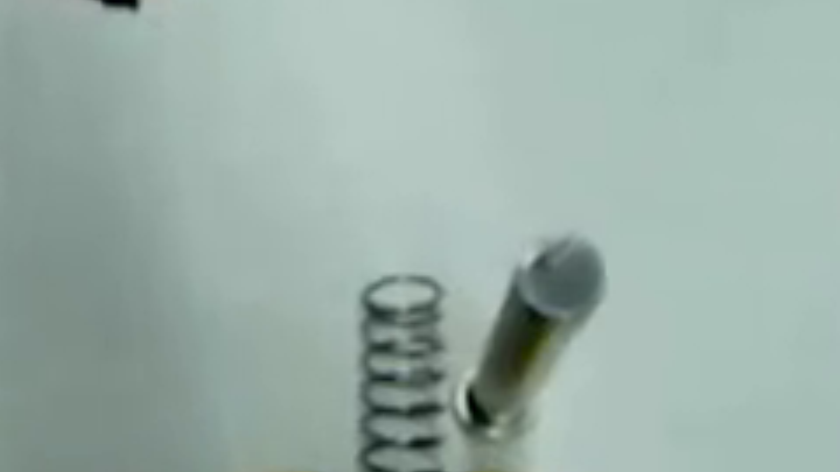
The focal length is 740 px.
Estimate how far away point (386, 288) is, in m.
0.146
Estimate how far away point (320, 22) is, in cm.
19.2
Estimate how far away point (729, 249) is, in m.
0.152
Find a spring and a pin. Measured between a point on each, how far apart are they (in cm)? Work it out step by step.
Spring: pixel (397, 403), depth ≈ 13.0 cm
Pin: pixel (526, 337), depth ≈ 9.1 cm
Difference in the image plane ≈ 2.9 cm
Depth difference = 13.0 - 9.1 = 3.9 cm
Total distance = √(difference in the image plane² + depth difference²) = √(2.9² + 3.9²) = 4.9 cm
